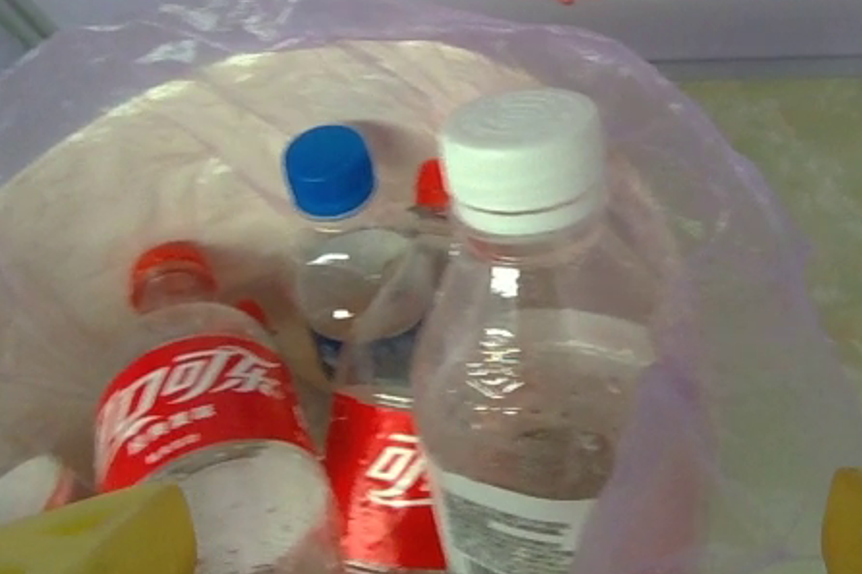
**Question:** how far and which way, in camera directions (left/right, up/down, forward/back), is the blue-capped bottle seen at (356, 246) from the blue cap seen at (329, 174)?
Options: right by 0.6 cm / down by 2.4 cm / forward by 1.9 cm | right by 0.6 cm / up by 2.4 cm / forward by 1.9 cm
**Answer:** right by 0.6 cm / down by 2.4 cm / forward by 1.9 cm

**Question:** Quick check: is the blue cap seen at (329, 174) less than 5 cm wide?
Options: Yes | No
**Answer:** Yes

